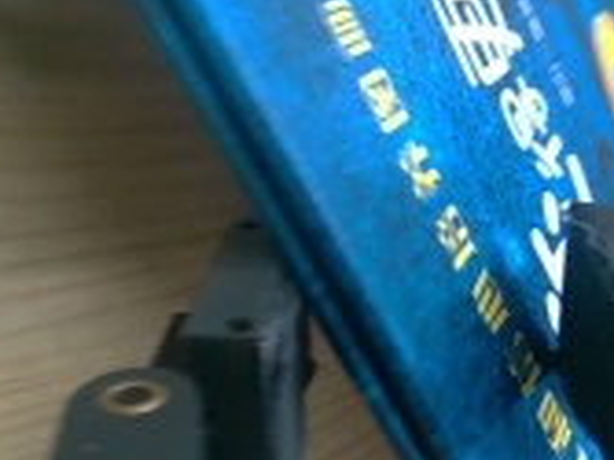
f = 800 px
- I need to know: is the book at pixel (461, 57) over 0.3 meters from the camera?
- No.
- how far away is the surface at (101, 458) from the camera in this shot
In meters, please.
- About 0.063 meters.
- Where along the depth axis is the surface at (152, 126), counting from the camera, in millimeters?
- About 145 millimeters.
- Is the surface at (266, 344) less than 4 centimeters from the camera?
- No.
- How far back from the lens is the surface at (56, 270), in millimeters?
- About 128 millimeters.
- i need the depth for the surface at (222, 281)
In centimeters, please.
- About 8.2 centimeters.
